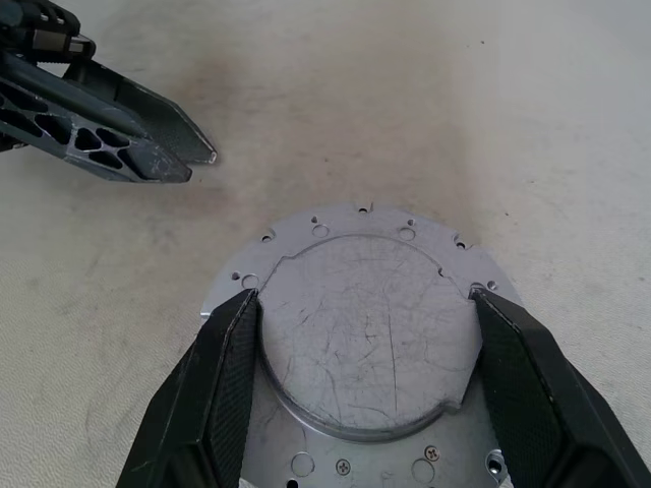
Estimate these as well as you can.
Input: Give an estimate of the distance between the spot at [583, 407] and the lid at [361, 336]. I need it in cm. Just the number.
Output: 4.5
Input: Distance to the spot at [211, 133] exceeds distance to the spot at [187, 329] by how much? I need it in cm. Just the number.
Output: 5.9
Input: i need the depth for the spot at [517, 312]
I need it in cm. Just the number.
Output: 8.8
